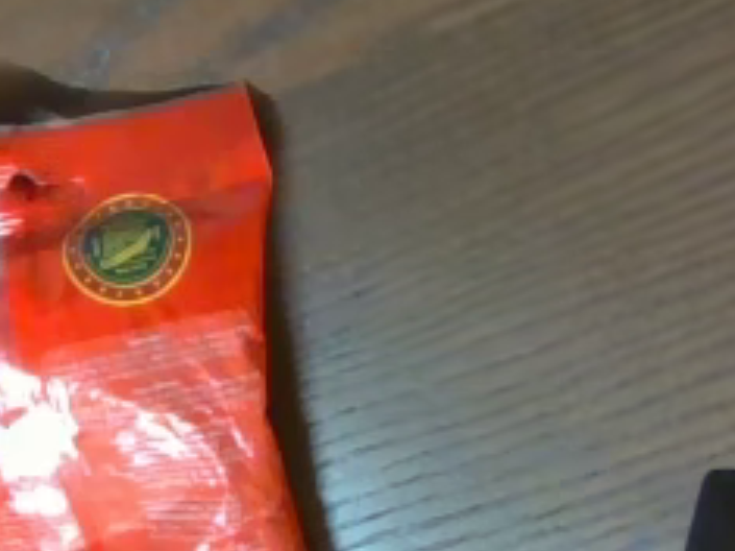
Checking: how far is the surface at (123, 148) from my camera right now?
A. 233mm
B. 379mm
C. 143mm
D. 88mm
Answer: A. 233mm
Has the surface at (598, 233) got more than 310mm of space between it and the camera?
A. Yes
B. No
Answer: B. No
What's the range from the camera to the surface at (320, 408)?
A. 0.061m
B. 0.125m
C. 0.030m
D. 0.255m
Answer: D. 0.255m
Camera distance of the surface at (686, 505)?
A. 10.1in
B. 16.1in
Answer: A. 10.1in
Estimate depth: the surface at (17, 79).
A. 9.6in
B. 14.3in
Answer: A. 9.6in
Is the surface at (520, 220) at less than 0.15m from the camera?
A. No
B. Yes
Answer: A. No
